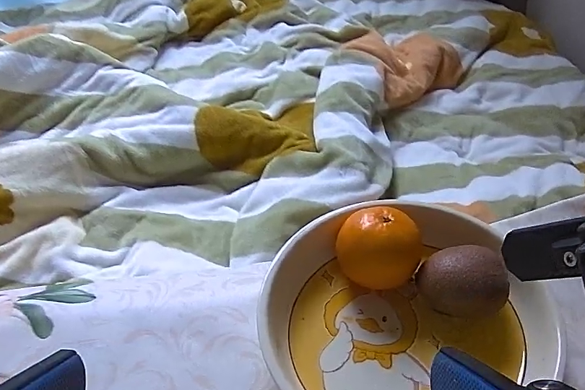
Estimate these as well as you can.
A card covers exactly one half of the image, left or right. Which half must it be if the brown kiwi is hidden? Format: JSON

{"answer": "right"}

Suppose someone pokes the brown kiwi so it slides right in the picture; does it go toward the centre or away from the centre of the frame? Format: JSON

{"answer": "away from the centre"}

